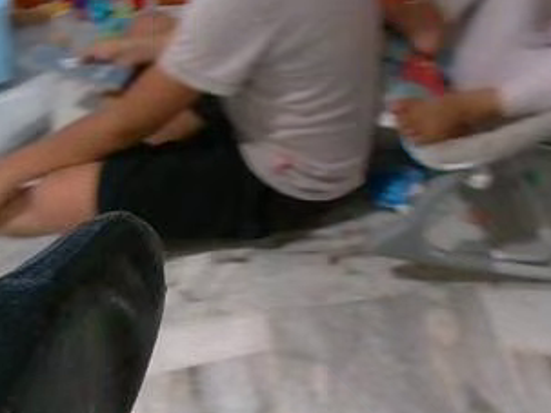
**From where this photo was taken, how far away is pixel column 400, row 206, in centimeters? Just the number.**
117.0

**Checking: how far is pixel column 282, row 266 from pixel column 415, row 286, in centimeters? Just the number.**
20.6

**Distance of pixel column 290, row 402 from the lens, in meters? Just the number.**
0.983

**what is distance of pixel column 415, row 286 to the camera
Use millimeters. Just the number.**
1109

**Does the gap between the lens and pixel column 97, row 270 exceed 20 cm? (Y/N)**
N

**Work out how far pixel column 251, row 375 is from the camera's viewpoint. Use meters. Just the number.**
1.013

